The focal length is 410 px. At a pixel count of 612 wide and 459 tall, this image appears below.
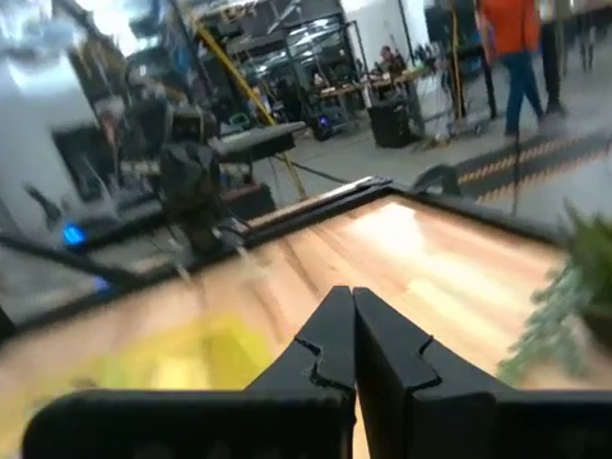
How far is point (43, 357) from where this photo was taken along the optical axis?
0.58 metres

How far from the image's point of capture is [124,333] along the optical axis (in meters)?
0.57

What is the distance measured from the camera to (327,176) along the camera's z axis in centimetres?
461.4

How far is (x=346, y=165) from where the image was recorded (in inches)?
192.88

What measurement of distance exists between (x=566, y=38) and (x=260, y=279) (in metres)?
5.55

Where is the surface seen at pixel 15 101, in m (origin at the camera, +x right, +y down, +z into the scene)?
(-3.207, -1.416, 4.614)

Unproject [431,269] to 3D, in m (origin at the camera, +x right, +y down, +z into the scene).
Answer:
(0.150, 0.048, 0.494)

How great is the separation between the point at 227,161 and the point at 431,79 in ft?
15.23

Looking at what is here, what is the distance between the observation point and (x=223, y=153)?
0.59m

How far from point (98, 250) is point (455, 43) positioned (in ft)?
14.01

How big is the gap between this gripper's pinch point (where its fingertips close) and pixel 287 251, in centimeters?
58.1

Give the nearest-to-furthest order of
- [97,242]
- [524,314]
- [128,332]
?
1. [524,314]
2. [128,332]
3. [97,242]

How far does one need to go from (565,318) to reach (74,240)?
1076 millimetres

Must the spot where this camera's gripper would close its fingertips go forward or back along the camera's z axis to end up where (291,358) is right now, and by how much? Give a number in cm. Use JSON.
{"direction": "back", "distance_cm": 4.1}

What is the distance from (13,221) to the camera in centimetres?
485.3

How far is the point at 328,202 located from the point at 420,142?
14.165 ft

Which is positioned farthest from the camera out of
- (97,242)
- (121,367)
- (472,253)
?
(97,242)

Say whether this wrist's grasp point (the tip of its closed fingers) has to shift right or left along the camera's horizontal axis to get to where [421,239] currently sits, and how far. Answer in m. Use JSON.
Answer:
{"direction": "right", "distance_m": 0.150}

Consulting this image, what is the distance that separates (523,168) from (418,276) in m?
3.09

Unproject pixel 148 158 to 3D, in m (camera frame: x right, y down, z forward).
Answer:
(-0.212, -0.095, 0.563)

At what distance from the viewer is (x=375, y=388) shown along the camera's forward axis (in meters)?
0.08

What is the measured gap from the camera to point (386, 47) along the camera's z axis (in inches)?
206.99

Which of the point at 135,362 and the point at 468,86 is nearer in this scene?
the point at 135,362

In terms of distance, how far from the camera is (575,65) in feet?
15.70

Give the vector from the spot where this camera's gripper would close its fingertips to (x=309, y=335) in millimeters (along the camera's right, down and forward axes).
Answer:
(-12, 0, -33)

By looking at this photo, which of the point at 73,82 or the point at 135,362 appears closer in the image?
the point at 135,362

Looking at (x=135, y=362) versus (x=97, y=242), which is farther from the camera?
(x=97, y=242)
